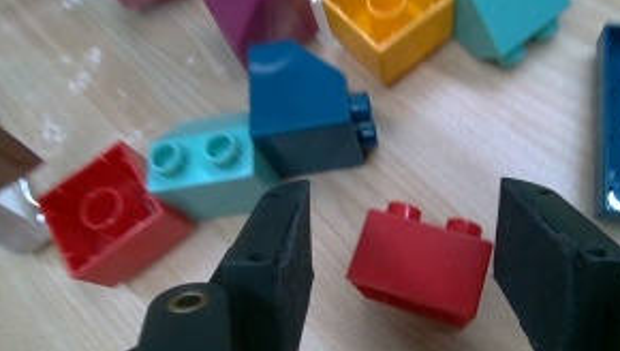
Which one is less deep in the scene, the small red brick near <422, 264> or the spot at <169, 245>?
The small red brick near <422, 264>.
How far away does the spot at <120, 93> sit from the point where this was shot?
7.5 inches.
How much distance separates the camera from the blue sloped brick near <302, 118>?
5.2 inches.
